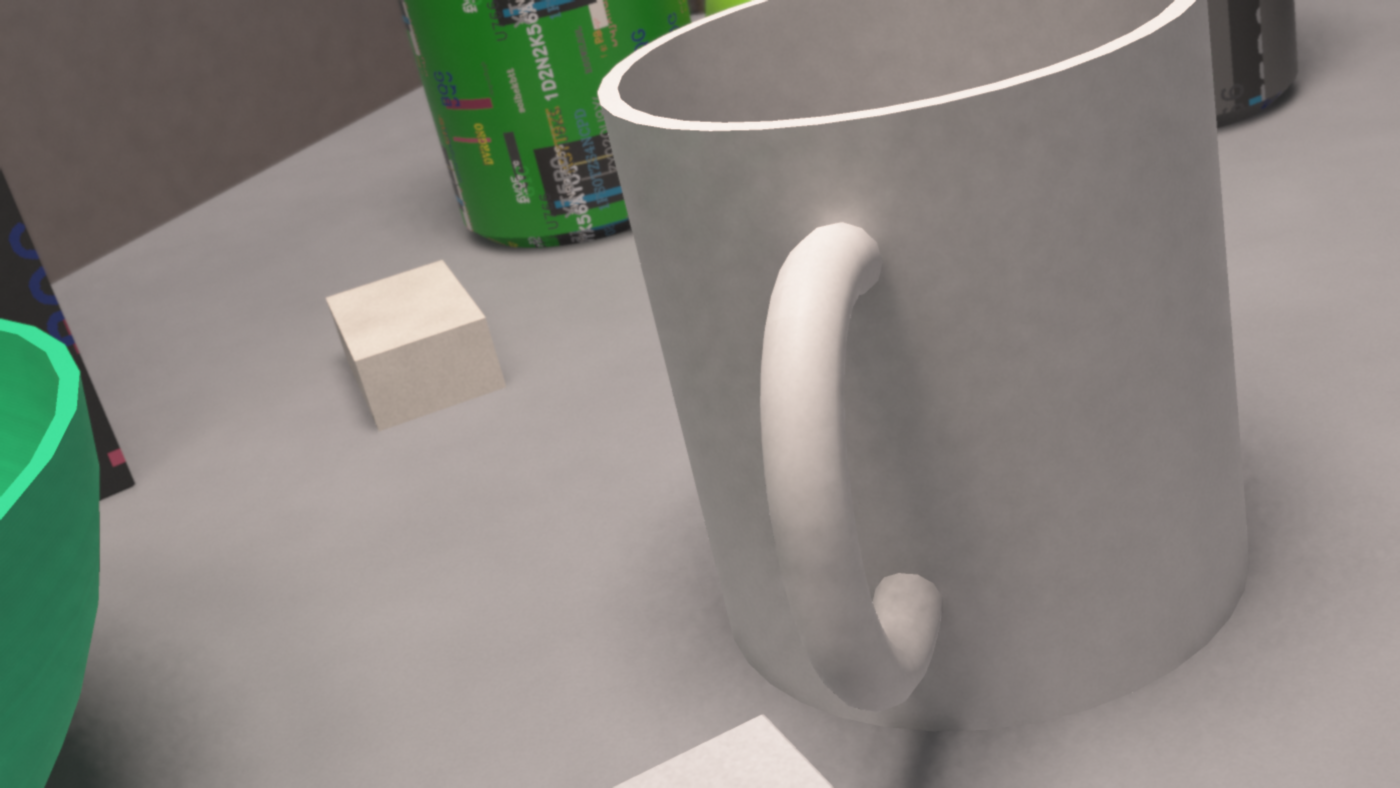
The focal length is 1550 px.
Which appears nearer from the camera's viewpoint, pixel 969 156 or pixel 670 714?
pixel 969 156

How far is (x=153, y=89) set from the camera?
11.537 feet

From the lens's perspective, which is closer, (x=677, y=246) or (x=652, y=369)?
(x=677, y=246)

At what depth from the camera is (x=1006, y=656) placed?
0.224m

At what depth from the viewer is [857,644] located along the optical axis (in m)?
0.186

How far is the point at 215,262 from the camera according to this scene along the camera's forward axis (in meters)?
0.537

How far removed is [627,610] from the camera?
0.920ft

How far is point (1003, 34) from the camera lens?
0.265 meters

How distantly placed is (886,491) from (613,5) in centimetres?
26.3

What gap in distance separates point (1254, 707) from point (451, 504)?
0.175 meters

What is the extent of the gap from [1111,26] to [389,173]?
1.287 ft

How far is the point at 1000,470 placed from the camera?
211mm

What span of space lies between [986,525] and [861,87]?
0.095 metres

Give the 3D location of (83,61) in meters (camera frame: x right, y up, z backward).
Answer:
(-1.346, 0.726, -3.382)

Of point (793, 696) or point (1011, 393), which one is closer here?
point (1011, 393)

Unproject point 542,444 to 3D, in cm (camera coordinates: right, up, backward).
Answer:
(-3.6, -1.1, -35.0)

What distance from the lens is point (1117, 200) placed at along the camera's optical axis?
20.1 cm
